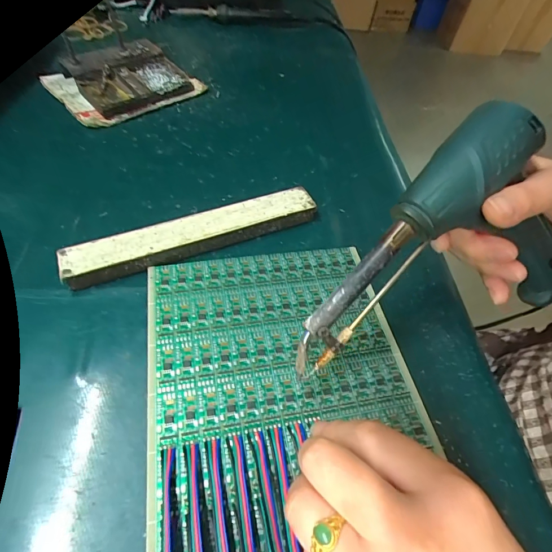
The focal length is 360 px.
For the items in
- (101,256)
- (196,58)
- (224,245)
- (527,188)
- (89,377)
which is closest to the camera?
(527,188)

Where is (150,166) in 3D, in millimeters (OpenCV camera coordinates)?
(-121, -106, 349)

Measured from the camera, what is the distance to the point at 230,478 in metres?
0.20

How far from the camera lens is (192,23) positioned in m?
0.55

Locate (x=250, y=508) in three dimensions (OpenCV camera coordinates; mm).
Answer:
(-13, 121, 188)

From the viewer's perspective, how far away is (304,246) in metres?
0.30

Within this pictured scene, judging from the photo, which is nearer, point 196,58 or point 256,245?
point 256,245

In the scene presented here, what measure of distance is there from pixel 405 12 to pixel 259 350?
9.088ft

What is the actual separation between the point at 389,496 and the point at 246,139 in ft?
1.15

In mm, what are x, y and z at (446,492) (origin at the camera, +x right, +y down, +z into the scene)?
(61, 77, 129)

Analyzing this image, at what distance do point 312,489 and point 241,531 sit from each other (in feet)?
0.20

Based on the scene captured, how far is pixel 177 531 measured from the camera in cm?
18.0

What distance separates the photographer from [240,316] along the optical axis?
0.26m

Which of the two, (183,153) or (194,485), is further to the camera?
(183,153)

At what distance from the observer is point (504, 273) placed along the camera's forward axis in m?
0.23

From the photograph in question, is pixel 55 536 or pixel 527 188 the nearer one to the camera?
pixel 55 536

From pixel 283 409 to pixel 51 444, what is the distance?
0.428 feet

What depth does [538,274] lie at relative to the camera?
0.25 meters

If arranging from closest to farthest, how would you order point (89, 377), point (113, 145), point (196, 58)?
point (89, 377) < point (113, 145) < point (196, 58)

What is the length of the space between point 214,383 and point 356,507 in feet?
0.39

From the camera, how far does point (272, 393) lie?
226mm

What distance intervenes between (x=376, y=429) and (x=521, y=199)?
0.14 meters

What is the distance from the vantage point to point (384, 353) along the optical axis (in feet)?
0.81
